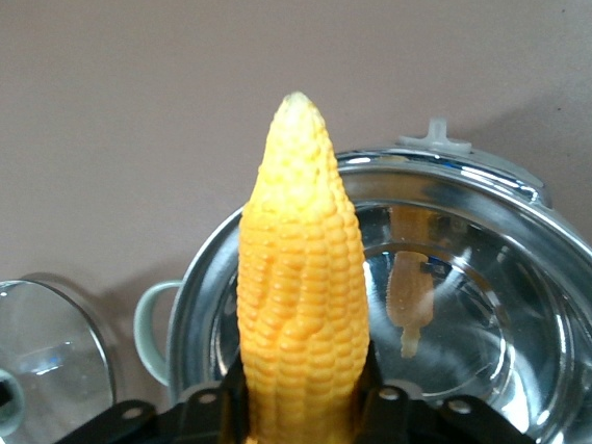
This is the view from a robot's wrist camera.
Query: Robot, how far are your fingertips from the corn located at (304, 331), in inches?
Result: The distance from the fingertips to the corn located at (304, 331) is 2.0 inches.
